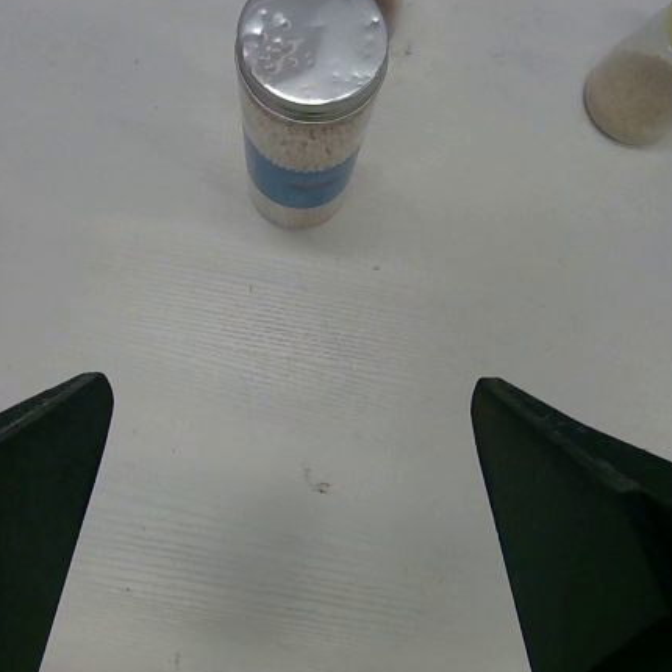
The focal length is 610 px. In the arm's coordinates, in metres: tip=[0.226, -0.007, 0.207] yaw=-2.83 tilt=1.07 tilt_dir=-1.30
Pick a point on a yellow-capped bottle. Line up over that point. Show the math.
Yellow-capped bottle: at (661, 72)
Spot straight below the gripper: (277, 415)
Error right in the picture ~ 0.203 m
Error up in the picture ~ 0.181 m
Picture right, in the arm's axes = (cos(yaw), sin(yaw)) = (cos(-2.83), sin(-2.83)) = (-0.952, -0.307)
Picture up, in the arm's axes = (-sin(yaw), cos(yaw)) = (0.307, -0.952)
Move = error right * picture right + error up * picture up = 0.203 * (-0.952, -0.307) + 0.181 * (0.307, -0.952) = (-0.138, -0.235) m
Goal = tip + move = (0.226, -0.007) + (-0.138, -0.235) = (0.088, -0.242) m
Length of the move = sqrt((-0.138)**2 + (-0.235)**2) = 0.273 m
Already lined up (within 0.02 m)? 0.273 >= 0.02, so no
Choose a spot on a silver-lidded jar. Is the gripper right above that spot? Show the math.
Silver-lidded jar: at (311, 30)
Spot straight below the gripper: (277, 415)
Error right in the picture ~ 0.008 m
Error up in the picture ~ 0.133 m
Picture right, in the arm's axes = (cos(yaw), sin(yaw)) = (cos(-2.83), sin(-2.83)) = (-0.952, -0.307)
Picture up, in the arm's axes = (-sin(yaw), cos(yaw)) = (0.307, -0.952)
Move = error right * picture right + error up * picture up = 0.008 * (-0.952, -0.307) + 0.133 * (0.307, -0.952) = (0.033, -0.129) m
Goal = tip + move = (0.226, -0.007) + (0.033, -0.129) = (0.259, -0.136) m
Length of the move = sqrt(0.033**2 + (-0.129)**2) = 0.133 m
Lined up (within 0.02 m)? 0.133 >= 0.02, so no
